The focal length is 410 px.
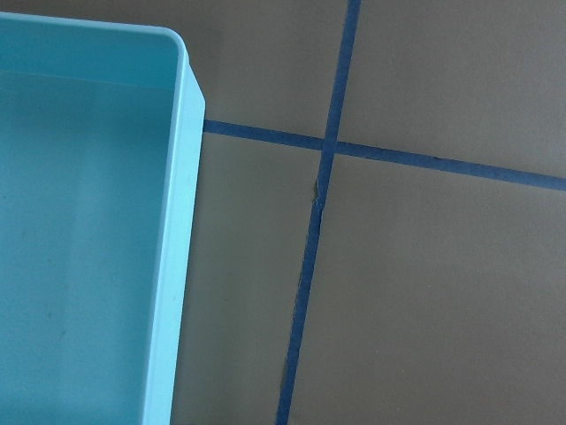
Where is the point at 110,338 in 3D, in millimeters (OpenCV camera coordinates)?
(-145, 106, 340)

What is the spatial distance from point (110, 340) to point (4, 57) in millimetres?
236

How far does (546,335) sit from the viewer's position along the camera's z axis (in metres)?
0.337

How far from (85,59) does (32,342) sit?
0.233 metres

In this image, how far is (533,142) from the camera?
1.094 ft

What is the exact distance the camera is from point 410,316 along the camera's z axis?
13.33 inches

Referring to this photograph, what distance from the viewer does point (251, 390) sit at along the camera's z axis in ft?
1.121

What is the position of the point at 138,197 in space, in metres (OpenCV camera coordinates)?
(-0.120, -0.012, 0.337)

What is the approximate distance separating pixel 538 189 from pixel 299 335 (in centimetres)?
23.0

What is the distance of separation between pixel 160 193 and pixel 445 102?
0.804 ft

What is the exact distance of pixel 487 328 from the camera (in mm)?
338

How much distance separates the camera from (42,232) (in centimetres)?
33.9

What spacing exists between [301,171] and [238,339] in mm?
149

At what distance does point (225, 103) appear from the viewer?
0.336 metres

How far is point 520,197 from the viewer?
335 mm

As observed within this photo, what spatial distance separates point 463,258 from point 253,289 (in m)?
0.176

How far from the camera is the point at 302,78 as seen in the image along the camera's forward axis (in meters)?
0.335

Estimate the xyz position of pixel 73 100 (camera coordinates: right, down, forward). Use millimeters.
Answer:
(-173, -91, 336)
